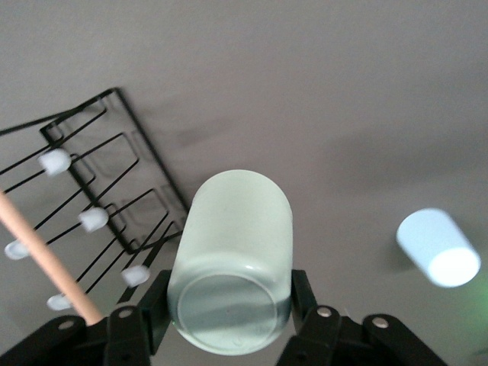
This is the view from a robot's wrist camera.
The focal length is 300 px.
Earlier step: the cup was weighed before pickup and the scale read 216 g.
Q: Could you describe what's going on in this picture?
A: A pale green cup sits between the black fingers of a gripper, above a plain grey surface. A light blue cup lies off to the right, and a black wire rack with white tips is on the left. A peach-coloured stick crosses in front of the rack.
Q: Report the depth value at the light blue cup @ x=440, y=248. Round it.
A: 35 cm
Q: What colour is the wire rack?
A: The wire rack is black.
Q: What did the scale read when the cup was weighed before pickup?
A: 216 g
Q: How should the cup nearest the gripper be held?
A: Gently, by its sides, without squeezing hard.
